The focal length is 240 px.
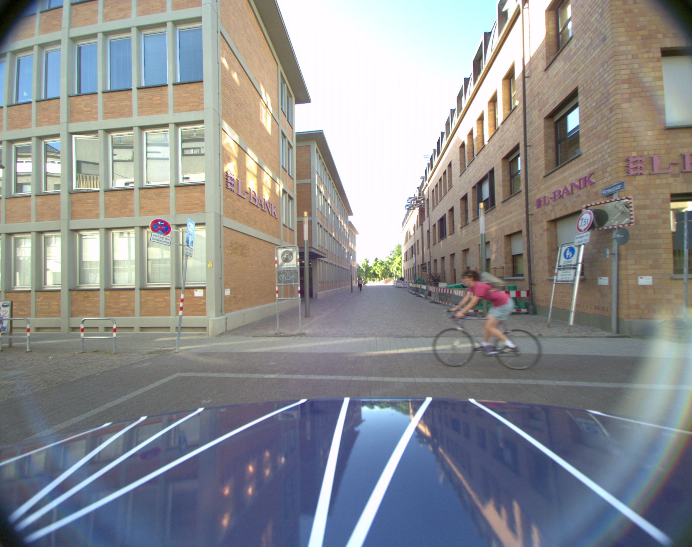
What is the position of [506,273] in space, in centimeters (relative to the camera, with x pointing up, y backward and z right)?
(13, -1171, 764)

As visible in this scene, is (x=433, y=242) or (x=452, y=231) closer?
(x=452, y=231)

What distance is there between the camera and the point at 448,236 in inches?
824

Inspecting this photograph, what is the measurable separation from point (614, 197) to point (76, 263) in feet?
52.2

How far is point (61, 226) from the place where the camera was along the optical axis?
791cm

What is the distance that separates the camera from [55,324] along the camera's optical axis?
7.97 m

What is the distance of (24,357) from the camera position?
596 centimetres

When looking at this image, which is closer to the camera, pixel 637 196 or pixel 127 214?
pixel 637 196

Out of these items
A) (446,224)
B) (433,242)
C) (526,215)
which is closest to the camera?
(526,215)

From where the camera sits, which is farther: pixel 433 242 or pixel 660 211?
pixel 433 242

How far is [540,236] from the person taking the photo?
920 centimetres

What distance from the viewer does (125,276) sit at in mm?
7877

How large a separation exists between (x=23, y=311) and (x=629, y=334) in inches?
711

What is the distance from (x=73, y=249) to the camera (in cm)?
807

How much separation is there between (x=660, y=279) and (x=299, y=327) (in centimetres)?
1001

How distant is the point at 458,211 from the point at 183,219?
17471mm

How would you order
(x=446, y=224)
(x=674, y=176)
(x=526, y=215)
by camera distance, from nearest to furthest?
(x=674, y=176) → (x=526, y=215) → (x=446, y=224)

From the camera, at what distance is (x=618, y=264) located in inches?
244

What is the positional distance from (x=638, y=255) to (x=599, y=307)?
159 centimetres

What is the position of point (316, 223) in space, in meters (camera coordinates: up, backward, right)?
(4.38, -20.37, -2.57)

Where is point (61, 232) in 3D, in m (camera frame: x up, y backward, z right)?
(1.41, -7.90, -9.29)

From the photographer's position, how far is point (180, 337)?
7484mm

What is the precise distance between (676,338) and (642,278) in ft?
4.83
